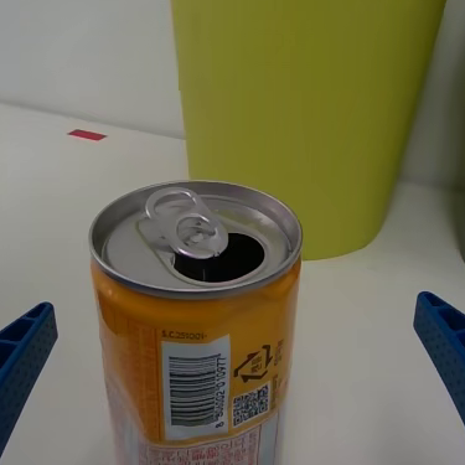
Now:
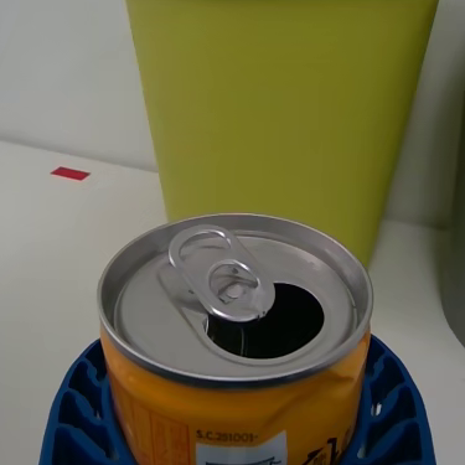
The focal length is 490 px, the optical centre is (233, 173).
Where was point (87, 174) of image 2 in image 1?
[103, 136]
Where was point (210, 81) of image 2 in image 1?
out of view
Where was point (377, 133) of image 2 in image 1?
[403, 56]
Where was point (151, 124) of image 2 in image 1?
[179, 50]
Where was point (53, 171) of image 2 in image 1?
[69, 133]
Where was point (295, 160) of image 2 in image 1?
[322, 76]
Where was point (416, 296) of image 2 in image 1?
[433, 245]
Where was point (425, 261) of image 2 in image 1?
[442, 217]
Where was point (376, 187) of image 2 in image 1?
[398, 120]
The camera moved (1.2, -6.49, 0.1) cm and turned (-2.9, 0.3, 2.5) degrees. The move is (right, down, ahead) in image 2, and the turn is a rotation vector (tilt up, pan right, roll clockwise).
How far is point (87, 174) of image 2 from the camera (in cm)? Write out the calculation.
In image 1: (103, 136)
Lens distortion: small
With the camera's turn undone = (103, 136) rotated by (2.9, -0.3, -2.5) degrees = (98, 117)
Disparity in y = 117 - 174 = -57 px
Pixels from centre = 117 - 173 = -56 px
Depth = (focal length * move down - pixels from centre * move ahead) / disparity = (490 * (-6.49) - (-56) * 0.1) / (-57) = (-3180.1 - (-5.6)) / (-57) = -3174.5 / (-57) = 55.7 cm
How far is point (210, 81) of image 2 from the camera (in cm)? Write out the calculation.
In image 1: out of view, so can't triangulate
Depth ~ 25.9 cm
